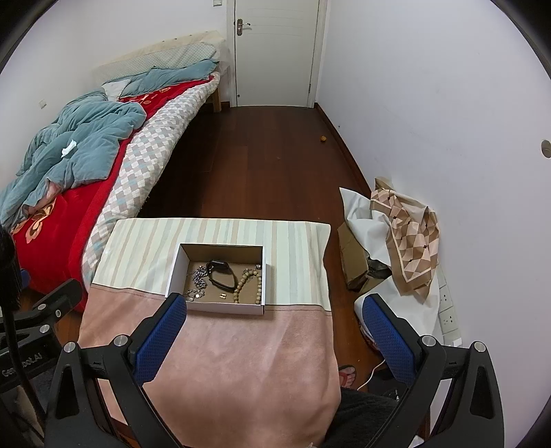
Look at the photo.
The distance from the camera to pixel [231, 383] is 12.6 in.
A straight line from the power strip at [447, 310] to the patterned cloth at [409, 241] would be 12.5 in long.
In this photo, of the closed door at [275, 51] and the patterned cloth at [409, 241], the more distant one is the closed door.
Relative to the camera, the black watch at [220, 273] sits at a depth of 17.8 in.
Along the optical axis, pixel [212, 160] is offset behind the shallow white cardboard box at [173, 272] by 41.5 in.
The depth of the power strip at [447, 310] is 21.8 in.
